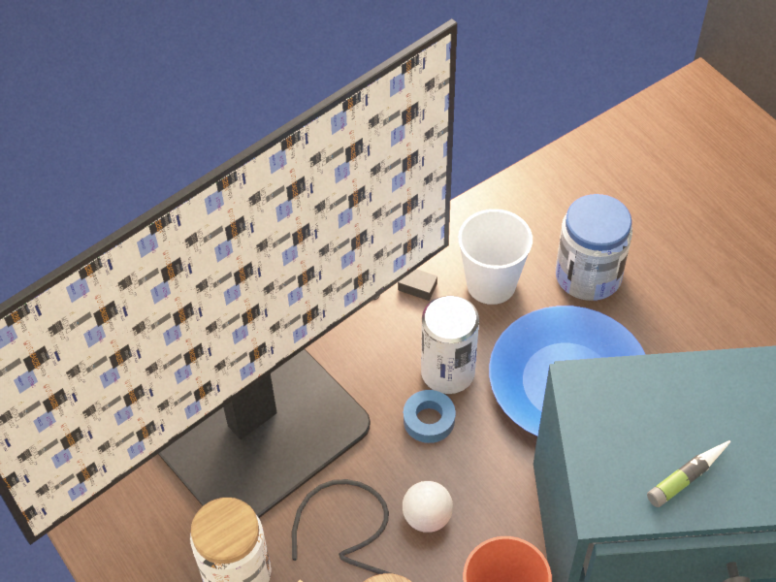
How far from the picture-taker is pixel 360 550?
1473 millimetres

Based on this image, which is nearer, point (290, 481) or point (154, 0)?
point (290, 481)

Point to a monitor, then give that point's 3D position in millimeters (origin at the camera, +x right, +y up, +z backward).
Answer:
[229, 307], at (-160, -16, -1319)

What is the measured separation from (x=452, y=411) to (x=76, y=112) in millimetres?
1770

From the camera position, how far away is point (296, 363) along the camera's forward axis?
160.3cm

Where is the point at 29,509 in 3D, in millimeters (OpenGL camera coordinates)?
(-358, -218, -1308)

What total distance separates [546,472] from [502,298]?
0.976ft

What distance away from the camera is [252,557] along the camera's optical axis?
136.0cm

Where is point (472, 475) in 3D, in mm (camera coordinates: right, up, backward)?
(99, -215, -1524)

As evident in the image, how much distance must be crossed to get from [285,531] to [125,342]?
36.2 centimetres

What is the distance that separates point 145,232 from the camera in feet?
3.762

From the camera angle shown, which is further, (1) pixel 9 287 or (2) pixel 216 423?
(1) pixel 9 287

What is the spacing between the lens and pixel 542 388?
1585 mm

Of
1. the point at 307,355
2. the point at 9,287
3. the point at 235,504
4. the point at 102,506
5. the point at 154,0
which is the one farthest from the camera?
the point at 154,0

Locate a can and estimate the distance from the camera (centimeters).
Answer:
(449,343), 149.0 centimeters

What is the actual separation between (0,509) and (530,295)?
49.92 inches

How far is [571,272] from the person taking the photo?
5.328ft

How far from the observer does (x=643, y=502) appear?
49.54 inches

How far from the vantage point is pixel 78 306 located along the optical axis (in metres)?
1.149
